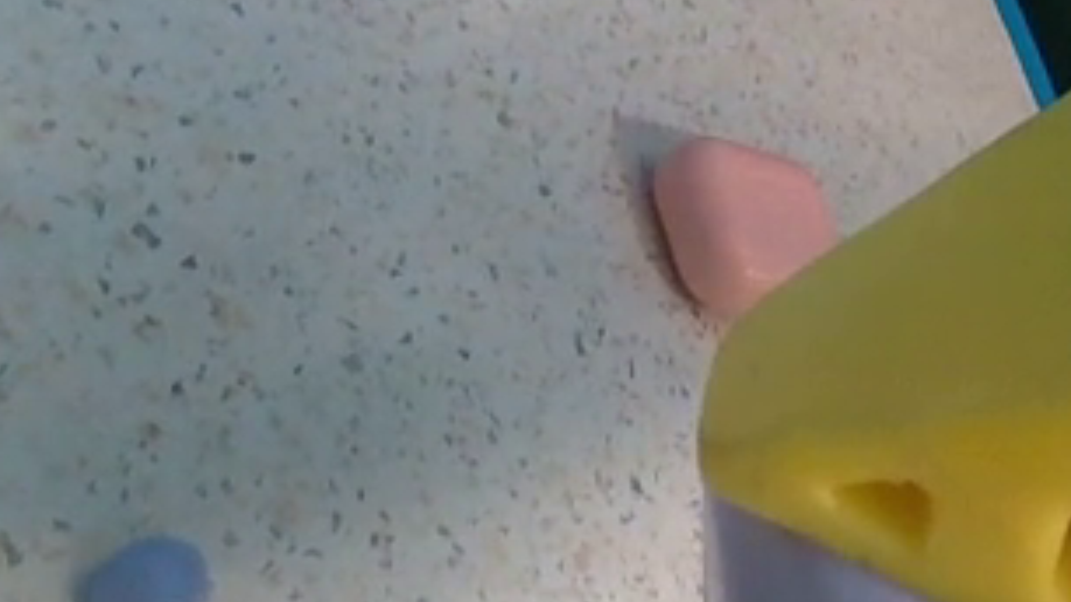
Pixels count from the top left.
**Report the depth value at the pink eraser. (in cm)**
32.0

